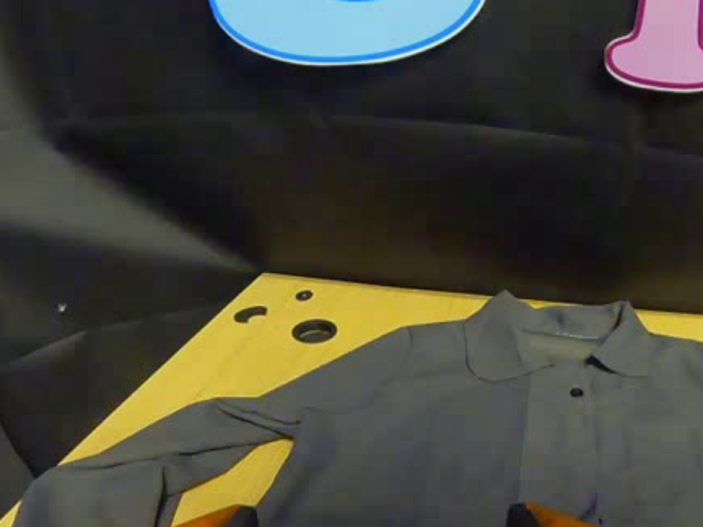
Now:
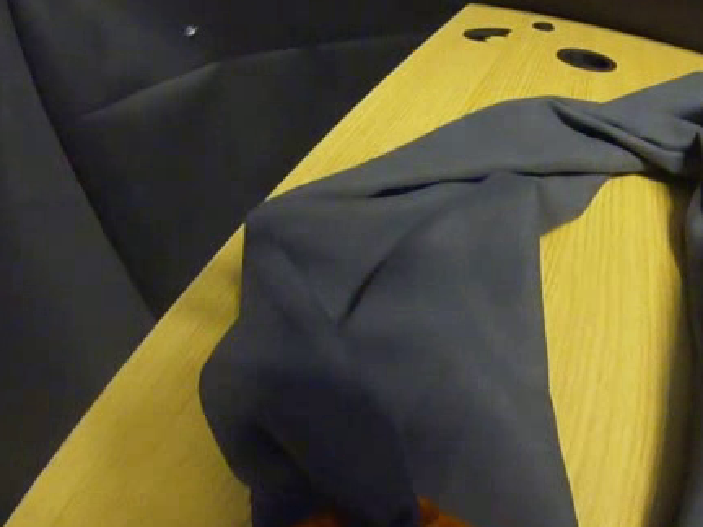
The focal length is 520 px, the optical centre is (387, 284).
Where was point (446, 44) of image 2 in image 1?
[218, 327]
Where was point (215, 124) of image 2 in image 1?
[86, 374]
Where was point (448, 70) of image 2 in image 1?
[208, 354]
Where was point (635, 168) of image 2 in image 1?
[274, 436]
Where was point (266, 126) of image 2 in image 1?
[123, 374]
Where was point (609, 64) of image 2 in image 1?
[332, 330]
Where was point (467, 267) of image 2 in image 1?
[132, 506]
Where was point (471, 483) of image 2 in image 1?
out of view
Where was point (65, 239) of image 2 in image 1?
out of view
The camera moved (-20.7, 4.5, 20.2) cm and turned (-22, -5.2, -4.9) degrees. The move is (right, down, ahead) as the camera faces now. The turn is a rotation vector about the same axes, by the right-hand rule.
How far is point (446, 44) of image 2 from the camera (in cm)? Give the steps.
In image 1: (218, 327)
Lens distortion: too large to triangulate
Estimated depth ≈ 43.1 cm
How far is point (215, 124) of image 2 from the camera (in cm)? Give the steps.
In image 1: (86, 374)
Lens distortion: too large to triangulate
Estimated depth ≈ 54.0 cm
